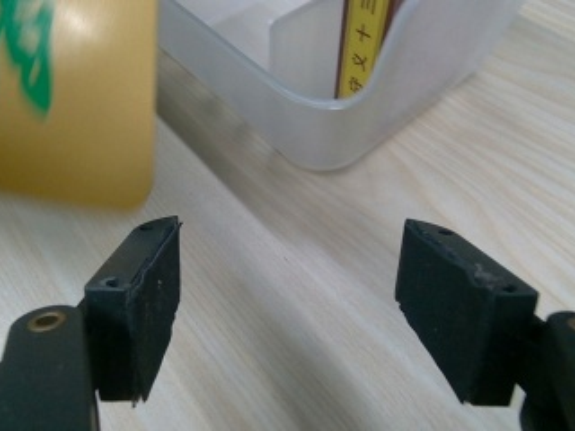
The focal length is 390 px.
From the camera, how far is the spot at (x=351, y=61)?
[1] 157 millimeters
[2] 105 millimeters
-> 1
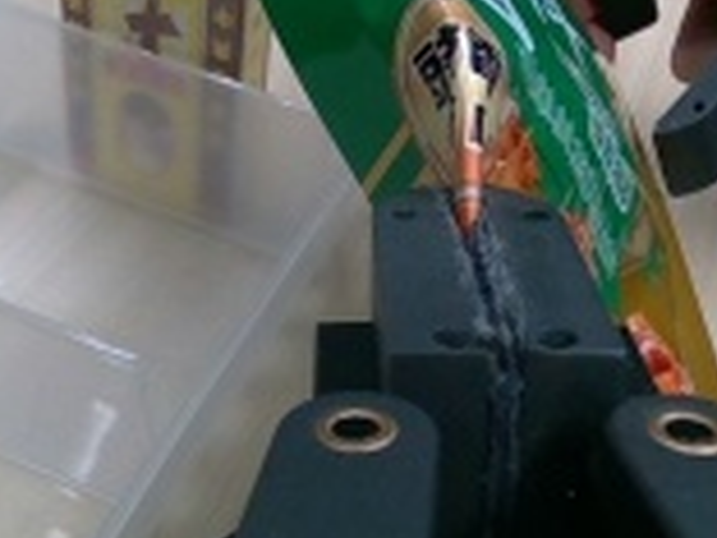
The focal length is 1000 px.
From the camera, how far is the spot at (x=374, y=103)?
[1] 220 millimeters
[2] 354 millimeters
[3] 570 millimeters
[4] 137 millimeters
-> 4
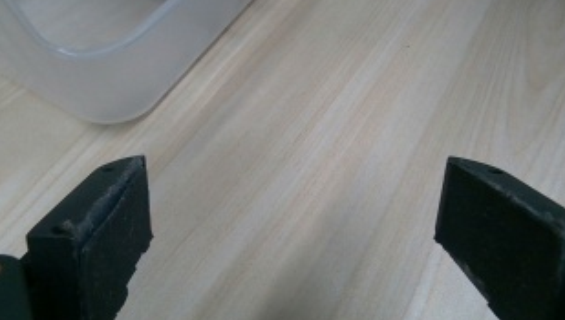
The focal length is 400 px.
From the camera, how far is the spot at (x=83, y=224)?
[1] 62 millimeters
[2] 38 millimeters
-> 1
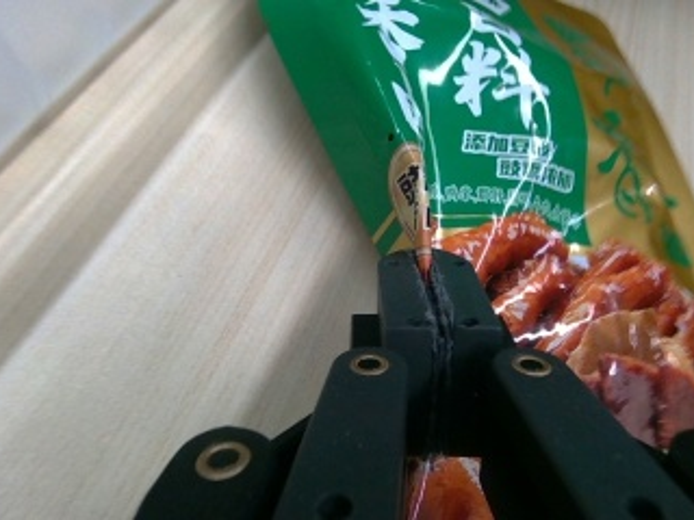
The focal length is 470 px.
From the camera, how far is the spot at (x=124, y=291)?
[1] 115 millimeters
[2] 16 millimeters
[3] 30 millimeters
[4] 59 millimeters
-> 1
